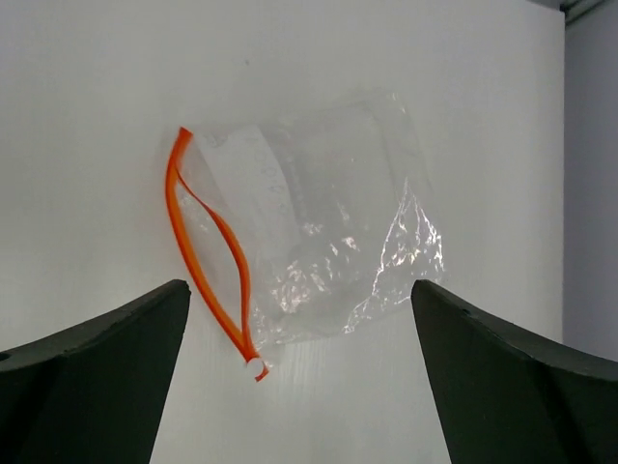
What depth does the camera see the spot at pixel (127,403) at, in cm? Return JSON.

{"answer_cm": 9.9}

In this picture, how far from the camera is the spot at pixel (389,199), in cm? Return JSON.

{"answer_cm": 45.2}

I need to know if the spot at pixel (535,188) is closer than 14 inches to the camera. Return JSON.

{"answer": false}

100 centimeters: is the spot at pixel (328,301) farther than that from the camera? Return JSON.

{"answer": false}

